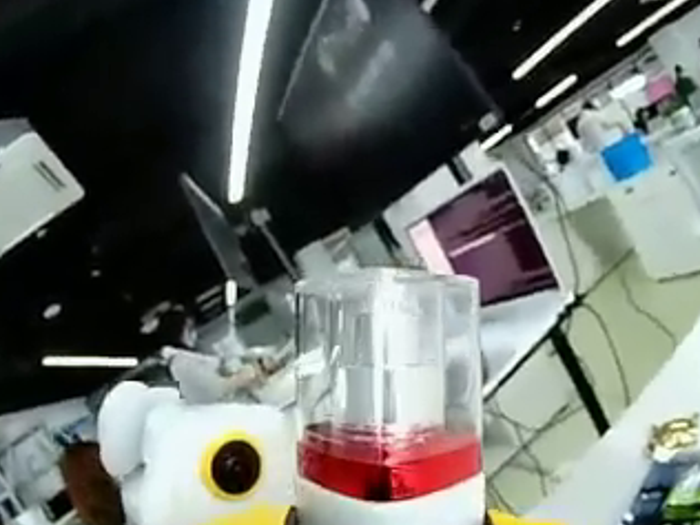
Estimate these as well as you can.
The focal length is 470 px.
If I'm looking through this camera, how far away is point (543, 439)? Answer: 1.93m.
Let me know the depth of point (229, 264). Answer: 1.34m.
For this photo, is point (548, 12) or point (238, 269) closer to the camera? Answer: Point (238, 269).
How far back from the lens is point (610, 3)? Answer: 4.23m.
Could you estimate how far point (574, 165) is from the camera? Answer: 3.11m.
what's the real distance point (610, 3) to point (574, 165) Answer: 2.91m.
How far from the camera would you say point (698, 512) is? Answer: 0.28m.
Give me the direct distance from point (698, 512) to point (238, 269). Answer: 1.35m.
